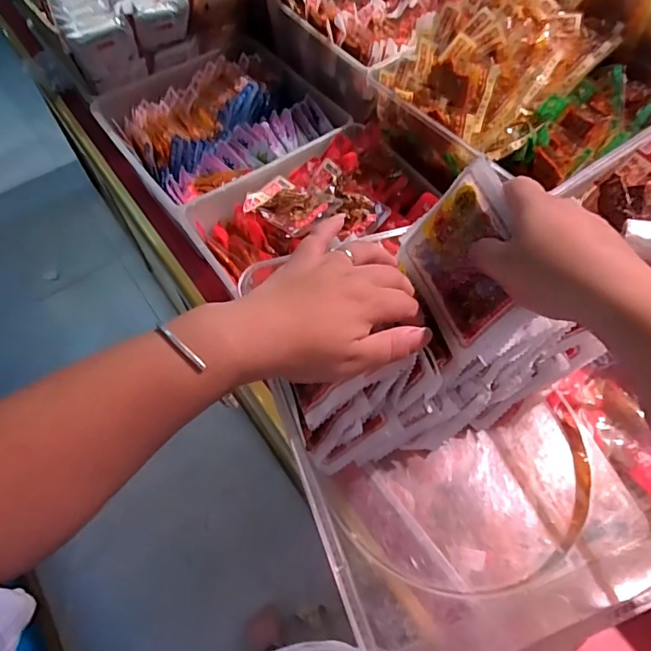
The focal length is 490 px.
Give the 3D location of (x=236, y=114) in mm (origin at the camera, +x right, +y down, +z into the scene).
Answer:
(-137, -324, 758)

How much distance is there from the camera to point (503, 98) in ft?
1.912

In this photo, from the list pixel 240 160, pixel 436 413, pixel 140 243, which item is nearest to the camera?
pixel 436 413

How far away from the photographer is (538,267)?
0.252 m

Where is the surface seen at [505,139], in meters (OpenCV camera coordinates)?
(0.235, -0.242, 0.640)

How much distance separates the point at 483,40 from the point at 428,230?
37.5 cm

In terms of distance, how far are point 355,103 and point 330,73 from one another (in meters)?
0.059

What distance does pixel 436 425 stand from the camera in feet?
1.416

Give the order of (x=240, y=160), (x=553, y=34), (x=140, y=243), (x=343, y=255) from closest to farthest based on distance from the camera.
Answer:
(x=343, y=255) < (x=553, y=34) < (x=240, y=160) < (x=140, y=243)

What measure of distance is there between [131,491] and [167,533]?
13.4 cm

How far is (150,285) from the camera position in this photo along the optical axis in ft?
5.361

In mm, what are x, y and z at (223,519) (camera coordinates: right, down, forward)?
(-253, 480, 1216)

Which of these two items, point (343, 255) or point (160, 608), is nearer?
point (343, 255)

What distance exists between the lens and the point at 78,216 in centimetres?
167.4

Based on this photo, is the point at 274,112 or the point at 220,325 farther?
the point at 274,112

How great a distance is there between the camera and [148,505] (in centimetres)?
116.4

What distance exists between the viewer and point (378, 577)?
0.382 metres

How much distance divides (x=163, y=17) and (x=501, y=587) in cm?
83.1

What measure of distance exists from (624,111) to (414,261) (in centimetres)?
44.7

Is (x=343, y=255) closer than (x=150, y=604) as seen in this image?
Yes

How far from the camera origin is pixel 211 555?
46.85 inches

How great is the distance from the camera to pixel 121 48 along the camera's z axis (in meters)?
0.716

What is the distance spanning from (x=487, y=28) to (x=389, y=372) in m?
0.488
